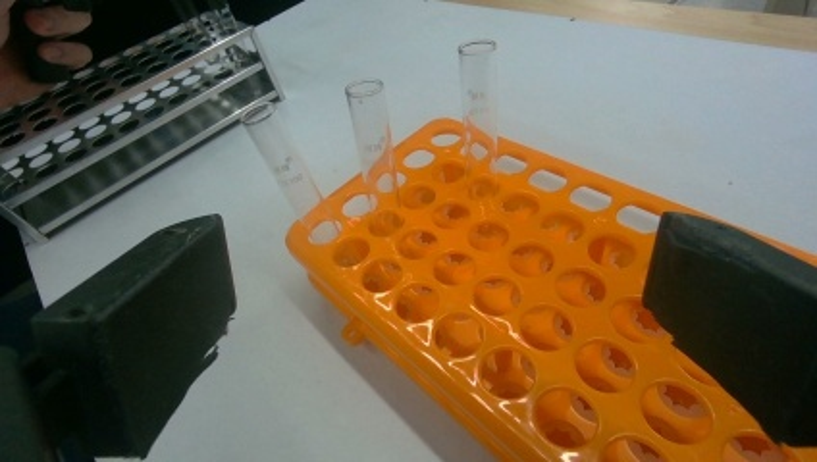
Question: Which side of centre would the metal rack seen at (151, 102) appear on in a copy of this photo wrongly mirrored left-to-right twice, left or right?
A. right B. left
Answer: B

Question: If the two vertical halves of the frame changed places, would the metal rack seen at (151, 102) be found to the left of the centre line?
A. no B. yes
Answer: A

